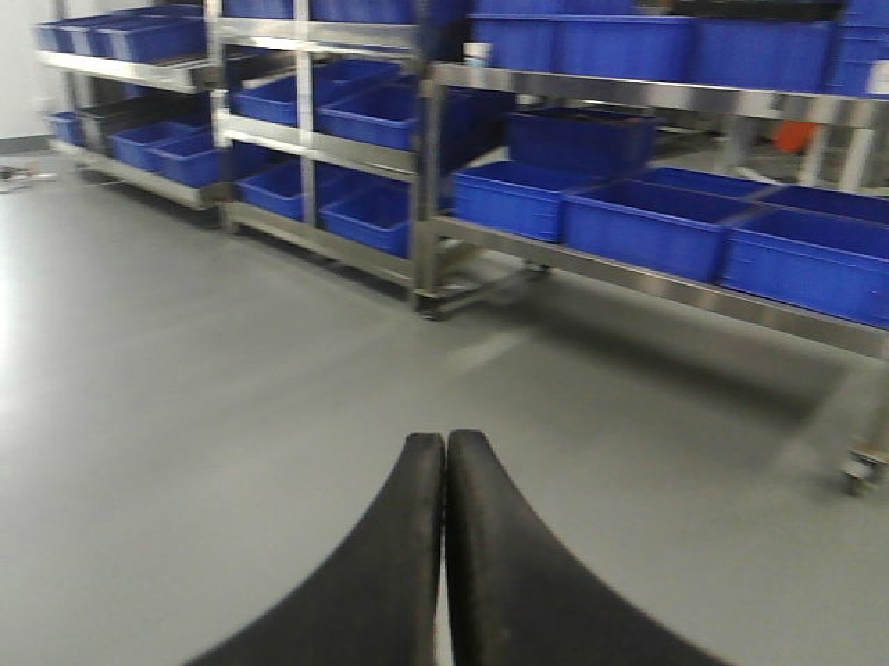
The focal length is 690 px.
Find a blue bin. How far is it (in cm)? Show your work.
Position in the image: (668, 229)
Edges: (566, 202), (725, 242)
Span in the image = sqrt((725 - 566)**2 + (242 - 202)**2) = 164 px
Real span ~ 48.4 cm
Distance = focal length * real span / span in the image = 690 * 48.4 / 164 = 203.6 cm
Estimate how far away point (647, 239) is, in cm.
193.0
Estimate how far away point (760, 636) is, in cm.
125.4
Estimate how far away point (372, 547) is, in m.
0.08
